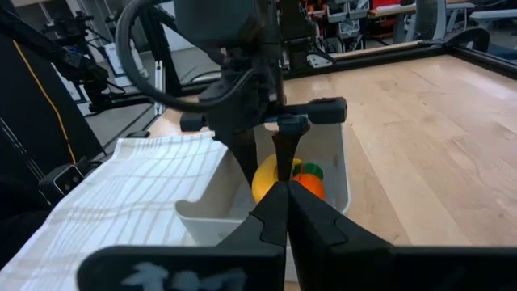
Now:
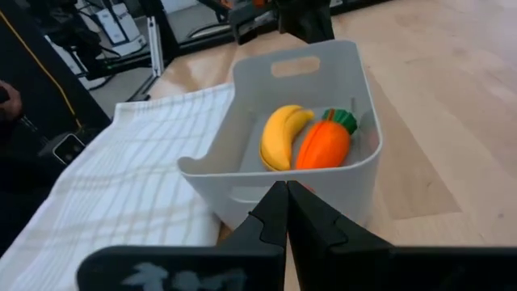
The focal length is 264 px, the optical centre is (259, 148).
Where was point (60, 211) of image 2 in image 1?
[53, 240]
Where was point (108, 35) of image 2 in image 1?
[112, 67]
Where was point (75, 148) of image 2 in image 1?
[74, 179]
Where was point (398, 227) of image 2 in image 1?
hidden
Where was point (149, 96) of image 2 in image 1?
[148, 133]
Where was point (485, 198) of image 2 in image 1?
hidden
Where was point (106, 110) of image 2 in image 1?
[100, 138]
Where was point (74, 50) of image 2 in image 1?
[82, 83]
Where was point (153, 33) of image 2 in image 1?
[160, 76]
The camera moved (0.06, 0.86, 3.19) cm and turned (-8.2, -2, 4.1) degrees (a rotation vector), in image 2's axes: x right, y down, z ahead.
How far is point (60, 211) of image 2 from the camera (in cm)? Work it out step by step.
In image 1: (53, 240)
Lens distortion: small
With the camera's turn undone = (53, 240) rotated by (8.2, 2, -4.1) degrees = (81, 211)
Disparity in x = 81 - 60 = 21 px
Pixels from centre = 81 - 259 = -178 px
Depth = (focal length × move right - pixels from centre × move ahead) / disparity = (264 × 0.06 - (-178) × 3.19) / 21 = (15.84 - (-567.82)) / 21 = 583.66 / 21 = 27.8 cm
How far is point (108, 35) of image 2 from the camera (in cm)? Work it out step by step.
In image 1: (112, 67)
Lens distortion: small
With the camera's turn undone = (112, 67) rotated by (8.2, 2, -4.1) degrees = (110, 37)
Disparity in x = 110 - 108 = 2 px, too small to triangulate
Depth by eye ≈ 341.7 cm
